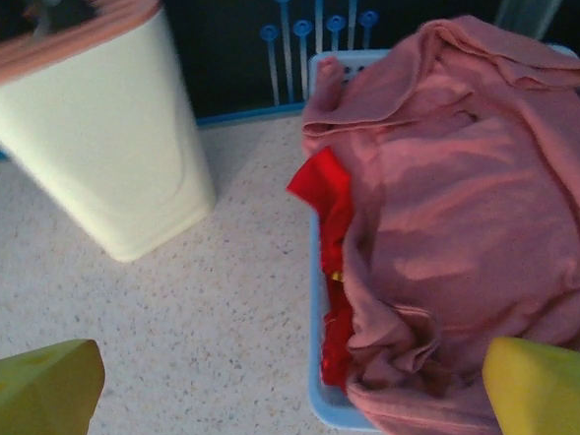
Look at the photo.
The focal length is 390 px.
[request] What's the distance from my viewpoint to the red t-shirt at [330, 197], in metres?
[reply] It's 0.277 metres away.
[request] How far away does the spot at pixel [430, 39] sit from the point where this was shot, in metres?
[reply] Depth: 0.315 metres.
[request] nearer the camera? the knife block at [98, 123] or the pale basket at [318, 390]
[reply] the pale basket
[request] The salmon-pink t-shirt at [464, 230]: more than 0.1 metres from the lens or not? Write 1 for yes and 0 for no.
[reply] 1
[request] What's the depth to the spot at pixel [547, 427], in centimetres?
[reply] Close to 7.3 centimetres.
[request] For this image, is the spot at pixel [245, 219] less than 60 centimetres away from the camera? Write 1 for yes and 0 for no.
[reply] 1
